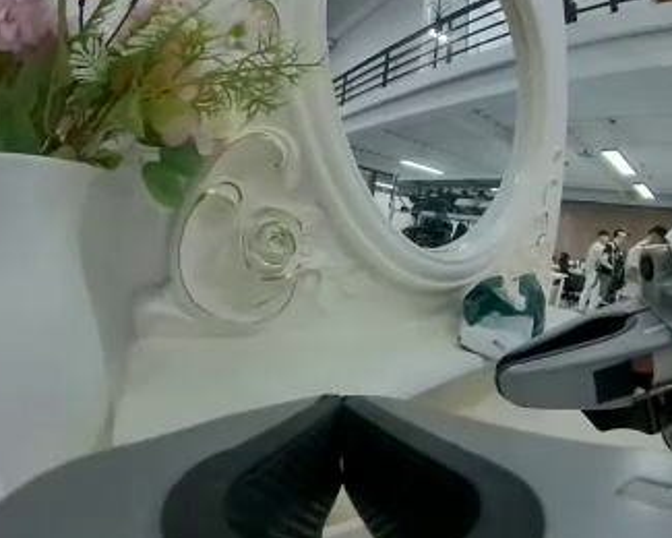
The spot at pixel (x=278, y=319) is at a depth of 31.2cm.
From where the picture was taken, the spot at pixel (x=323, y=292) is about 33.6cm away.
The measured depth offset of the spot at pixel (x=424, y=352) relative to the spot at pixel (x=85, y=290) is 16.4cm.
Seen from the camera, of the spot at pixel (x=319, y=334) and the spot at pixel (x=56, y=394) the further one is the spot at pixel (x=319, y=334).
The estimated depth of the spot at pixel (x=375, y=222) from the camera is 33.3cm.
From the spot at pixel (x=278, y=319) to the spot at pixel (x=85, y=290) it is 18.2cm.
